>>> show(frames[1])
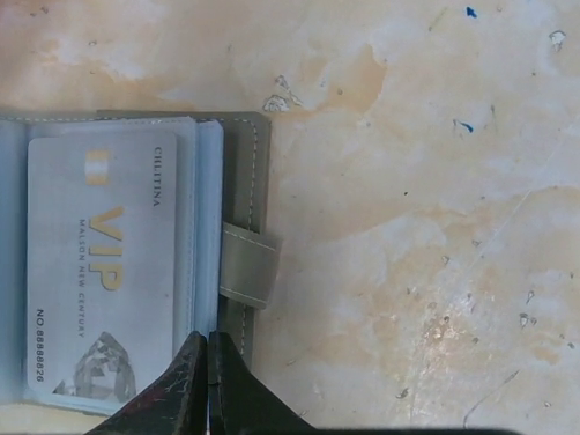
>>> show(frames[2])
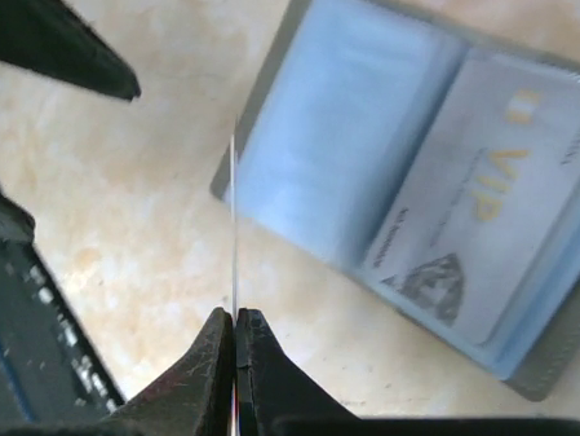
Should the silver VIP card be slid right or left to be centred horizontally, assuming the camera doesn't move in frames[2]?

left

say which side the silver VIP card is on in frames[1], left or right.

left

